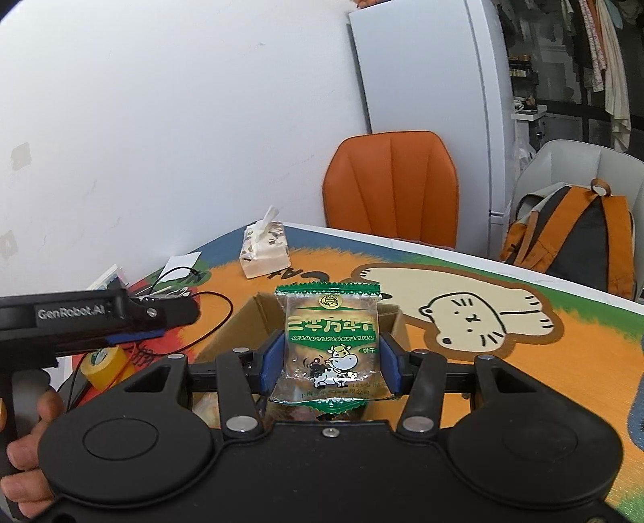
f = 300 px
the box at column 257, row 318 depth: 0.297 m
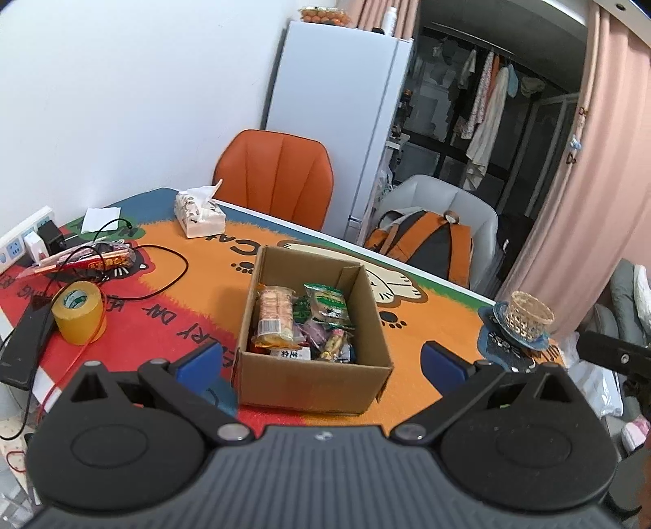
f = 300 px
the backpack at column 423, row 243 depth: 0.936 m
